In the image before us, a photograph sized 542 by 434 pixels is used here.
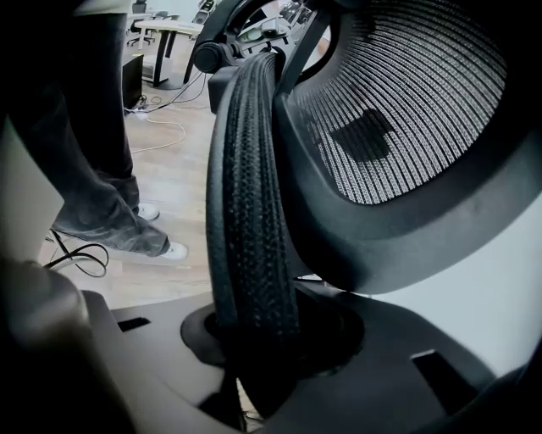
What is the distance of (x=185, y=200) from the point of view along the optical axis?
101.6 centimetres

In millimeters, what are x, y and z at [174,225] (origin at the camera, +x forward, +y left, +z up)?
(911, 817, -73)

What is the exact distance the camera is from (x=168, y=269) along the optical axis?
0.80 metres

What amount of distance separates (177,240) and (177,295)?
17.62 inches

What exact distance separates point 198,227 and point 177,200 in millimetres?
312

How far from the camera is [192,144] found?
119.7 centimetres

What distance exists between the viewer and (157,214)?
847 mm

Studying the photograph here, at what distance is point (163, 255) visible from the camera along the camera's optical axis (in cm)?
79.7

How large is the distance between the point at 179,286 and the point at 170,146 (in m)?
1.37

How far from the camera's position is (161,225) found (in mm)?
845

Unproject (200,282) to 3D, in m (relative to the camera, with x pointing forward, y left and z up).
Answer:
(0.910, 0.604, -0.543)

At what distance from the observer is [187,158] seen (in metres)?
1.13

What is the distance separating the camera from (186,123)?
3.971 ft

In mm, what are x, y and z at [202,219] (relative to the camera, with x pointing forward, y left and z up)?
(1070, 635, -18)

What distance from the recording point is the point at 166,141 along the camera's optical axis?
1.02 metres
